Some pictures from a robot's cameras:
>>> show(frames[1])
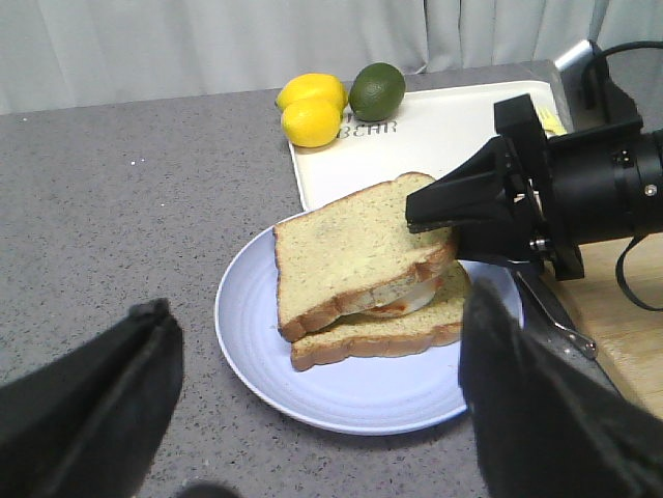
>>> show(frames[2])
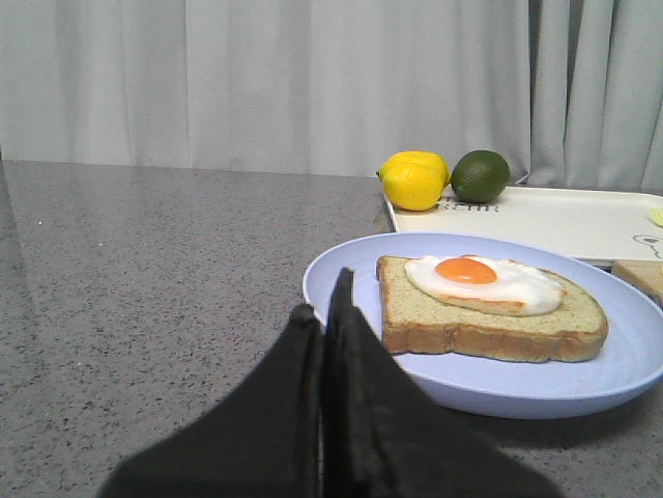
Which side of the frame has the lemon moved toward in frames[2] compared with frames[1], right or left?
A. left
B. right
B
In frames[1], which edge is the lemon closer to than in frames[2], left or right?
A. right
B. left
B
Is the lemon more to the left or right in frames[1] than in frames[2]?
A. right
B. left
B
